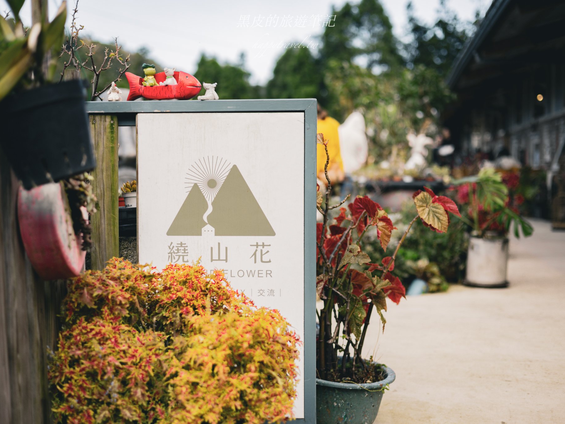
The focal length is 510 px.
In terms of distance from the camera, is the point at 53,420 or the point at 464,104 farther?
the point at 464,104

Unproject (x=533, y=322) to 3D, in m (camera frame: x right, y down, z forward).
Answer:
(2.21, 0.97, 4.46)

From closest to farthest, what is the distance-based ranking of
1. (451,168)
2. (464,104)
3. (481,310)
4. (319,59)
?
(481,310)
(451,168)
(464,104)
(319,59)

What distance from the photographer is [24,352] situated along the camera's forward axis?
1.78 metres

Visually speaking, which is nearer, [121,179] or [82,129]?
[82,129]

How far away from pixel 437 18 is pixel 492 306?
30.0 meters

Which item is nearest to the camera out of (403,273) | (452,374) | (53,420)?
(53,420)

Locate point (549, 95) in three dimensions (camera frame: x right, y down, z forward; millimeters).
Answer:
(7670, -3338, 14501)

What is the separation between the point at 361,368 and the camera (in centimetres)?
266

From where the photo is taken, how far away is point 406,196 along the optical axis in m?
8.08

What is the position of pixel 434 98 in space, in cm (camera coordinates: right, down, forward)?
(470, -352, 1566)

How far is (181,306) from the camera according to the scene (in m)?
2.08

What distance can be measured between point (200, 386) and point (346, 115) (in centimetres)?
2089

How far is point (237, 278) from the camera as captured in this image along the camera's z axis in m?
2.30

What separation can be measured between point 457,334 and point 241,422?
2850 mm

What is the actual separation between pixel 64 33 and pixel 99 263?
1.01 meters

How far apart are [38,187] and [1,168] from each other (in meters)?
0.13

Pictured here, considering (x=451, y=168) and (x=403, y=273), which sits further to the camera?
(x=451, y=168)

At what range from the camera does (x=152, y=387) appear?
6.20 feet

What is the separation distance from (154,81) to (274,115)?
2.18 feet

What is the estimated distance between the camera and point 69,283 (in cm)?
199

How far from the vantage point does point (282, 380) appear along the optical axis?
1794 mm

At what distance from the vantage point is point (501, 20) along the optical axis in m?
8.30
